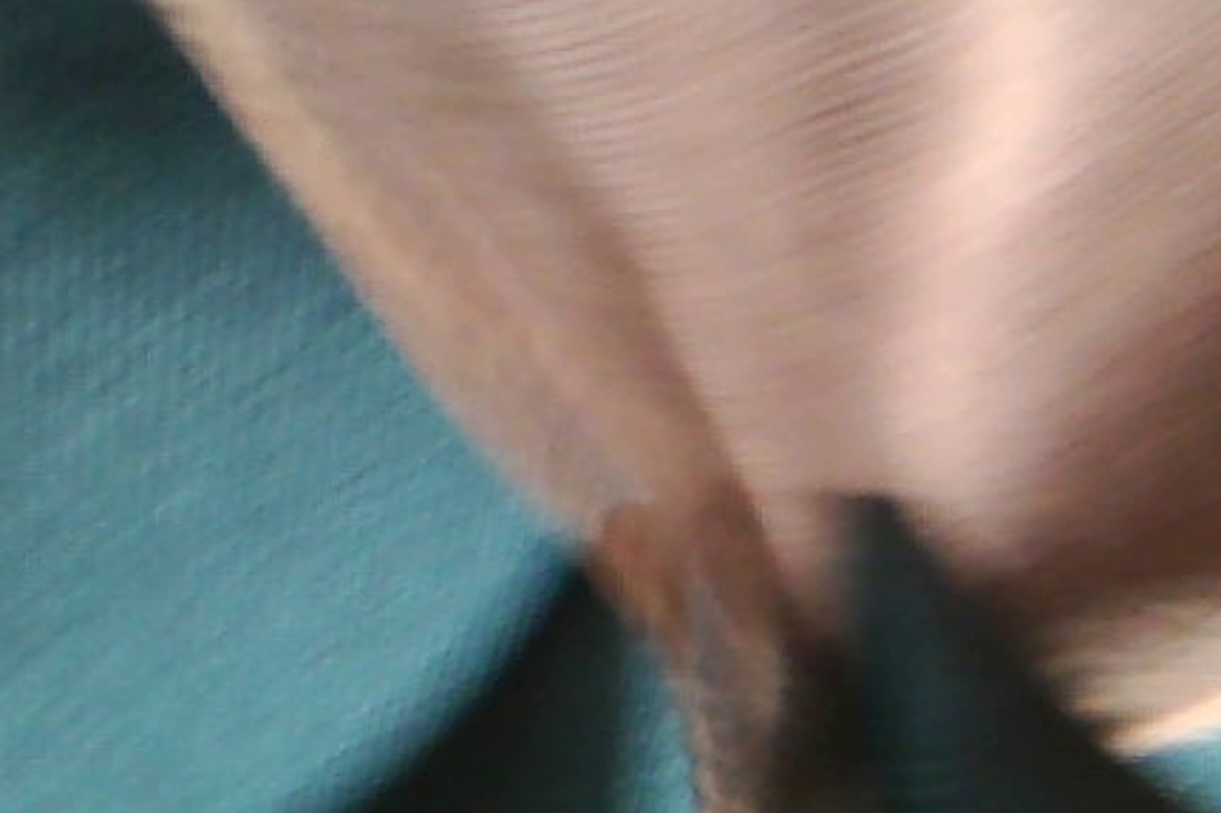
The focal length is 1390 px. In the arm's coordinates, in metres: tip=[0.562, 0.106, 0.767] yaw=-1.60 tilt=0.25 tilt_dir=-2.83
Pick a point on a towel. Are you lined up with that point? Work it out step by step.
Towel: at (777, 103)
Going straight down, the gripper lands at: (726, 481)
Gap right in the picture ≈ 0.005 m
Gap up in the picture ≈ 0.038 m
Picture right, in the arm's axes = (cos(yaw), sin(yaw)) = (cos(-1.60), sin(-1.60)) = (-0.029, -1.000)
Picture up, in the arm's axes = (-sin(yaw), cos(yaw)) = (1.000, -0.029)
Move = gap right * picture right + gap up * picture up = 0.005 * (-0.029, -1.000) + 0.038 * (1.000, -0.029) = (0.038, -0.006) m
New position = tip + move = (0.562, 0.106) + (0.038, -0.006) = (0.600, 0.100) m
Length of the move = sqrt(0.038^2 + (-0.006)^2) = 0.038 m
Lined up (within 0.02 m)? 0.038 >= 0.02, so no
